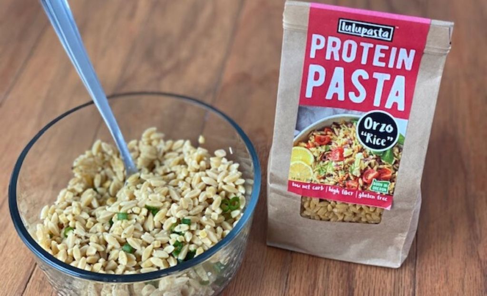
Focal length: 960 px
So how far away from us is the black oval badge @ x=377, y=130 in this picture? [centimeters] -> 71.2 centimeters
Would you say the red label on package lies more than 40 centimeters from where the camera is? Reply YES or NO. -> YES
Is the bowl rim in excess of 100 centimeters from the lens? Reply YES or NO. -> NO
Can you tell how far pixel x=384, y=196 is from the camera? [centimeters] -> 73.8 centimeters
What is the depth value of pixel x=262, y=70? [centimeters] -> 94.9 centimeters
